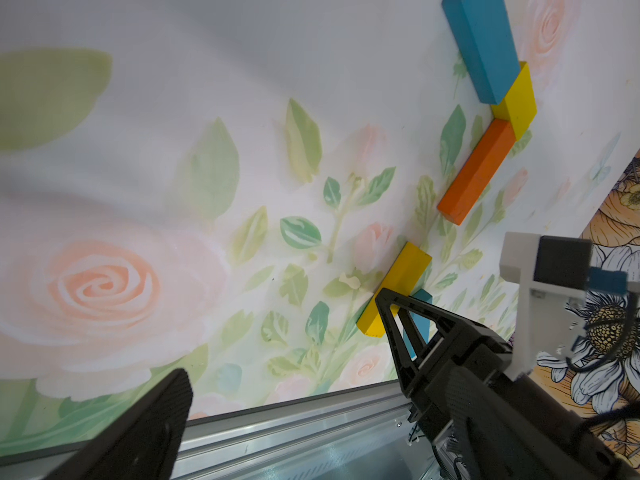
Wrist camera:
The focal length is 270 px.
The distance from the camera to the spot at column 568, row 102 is 288 mm.
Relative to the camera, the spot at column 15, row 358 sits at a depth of 123 mm.
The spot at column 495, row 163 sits 237 mm from the camera.
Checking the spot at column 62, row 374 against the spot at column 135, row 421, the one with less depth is the spot at column 135, row 421.
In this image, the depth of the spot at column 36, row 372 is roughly 130 mm.
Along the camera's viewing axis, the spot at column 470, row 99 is 203 mm out.
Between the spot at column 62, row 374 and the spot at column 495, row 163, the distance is 328 mm.
